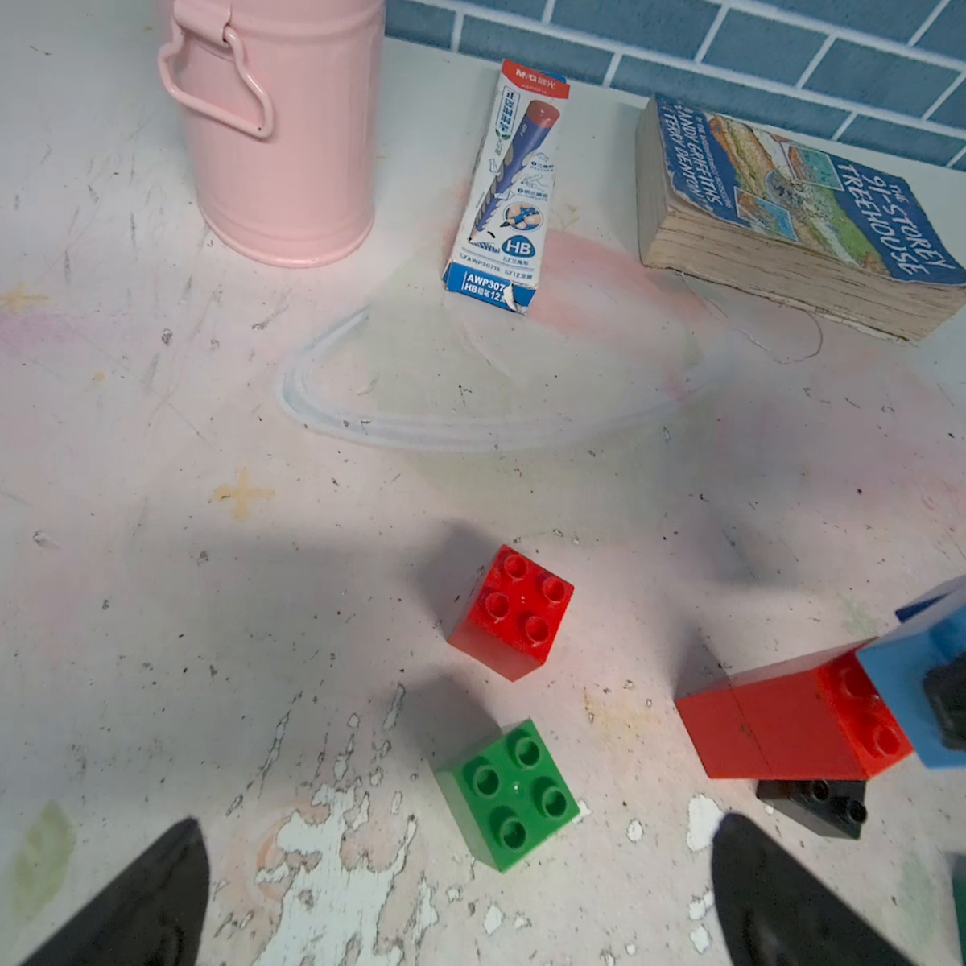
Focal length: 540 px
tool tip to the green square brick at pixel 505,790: 0.087 meters
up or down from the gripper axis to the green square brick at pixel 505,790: down
